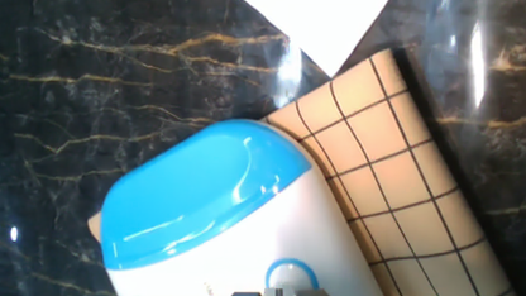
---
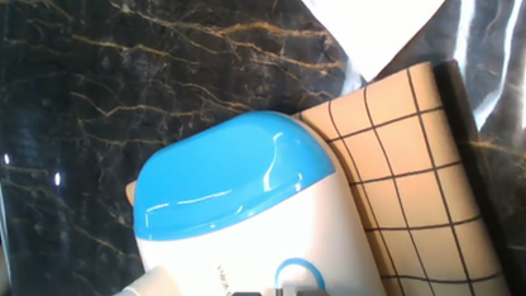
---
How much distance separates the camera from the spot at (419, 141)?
~9.2 in

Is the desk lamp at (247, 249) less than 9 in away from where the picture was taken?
no

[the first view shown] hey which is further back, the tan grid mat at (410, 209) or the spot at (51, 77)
the spot at (51, 77)

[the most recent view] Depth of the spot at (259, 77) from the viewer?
~12.0 in

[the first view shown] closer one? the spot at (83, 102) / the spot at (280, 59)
the spot at (280, 59)

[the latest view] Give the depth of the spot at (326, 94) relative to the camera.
~11.0 in

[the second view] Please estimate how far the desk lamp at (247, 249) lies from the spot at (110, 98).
~6.6 in

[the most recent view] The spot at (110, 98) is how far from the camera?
~15.4 in

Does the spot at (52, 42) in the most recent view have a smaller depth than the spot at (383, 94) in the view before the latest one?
no

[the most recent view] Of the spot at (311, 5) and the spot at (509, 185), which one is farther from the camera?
the spot at (311, 5)

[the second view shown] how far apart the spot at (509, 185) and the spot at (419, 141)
~1.6 in

